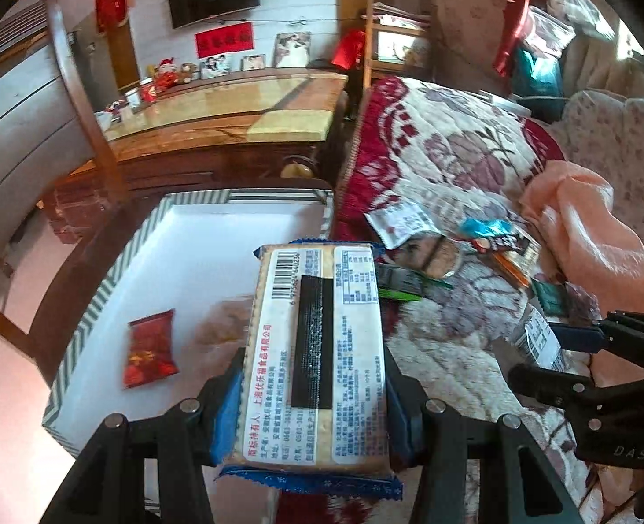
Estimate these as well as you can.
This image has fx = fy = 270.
What's the range from the camera to the point at [259, 376]?
=> 92mm.
Estimate the distance that separates the point at [383, 364] and the point at [501, 156].
=> 520mm.
Depth estimate for the point at [501, 156], please.
=> 413mm.
which is deeper the point at [430, 217] or the point at [454, 437]
=> The point at [430, 217].
Between the point at [204, 220] and the point at [221, 110], what's closest to the camera?
=> The point at [204, 220].
how far is it the point at [221, 110] to the point at [454, 437]
=> 852mm.
What's the camera's distance to the point at [383, 364]?
=> 96mm.
